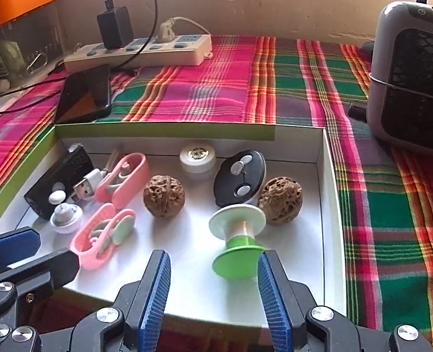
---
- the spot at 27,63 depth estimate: 18.6 inches
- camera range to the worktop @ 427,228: 6.8 inches
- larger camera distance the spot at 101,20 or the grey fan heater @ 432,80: The spot at 101,20
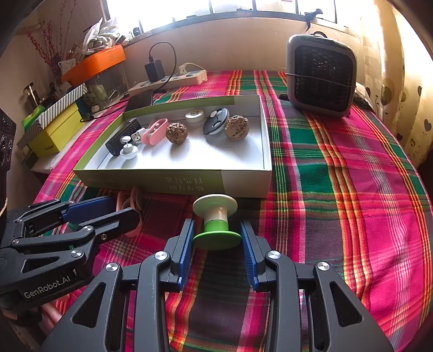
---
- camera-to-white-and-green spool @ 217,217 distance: 4.4 inches
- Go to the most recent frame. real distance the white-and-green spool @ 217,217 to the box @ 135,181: 3.7 inches
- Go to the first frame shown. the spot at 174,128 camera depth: 9.0 inches
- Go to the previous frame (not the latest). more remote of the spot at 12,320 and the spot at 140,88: The spot at 140,88
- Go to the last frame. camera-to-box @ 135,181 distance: 6.0 inches
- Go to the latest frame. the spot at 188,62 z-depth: 18.9 inches
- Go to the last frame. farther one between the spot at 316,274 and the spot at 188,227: The spot at 188,227
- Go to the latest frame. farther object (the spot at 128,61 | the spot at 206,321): The spot at 128,61
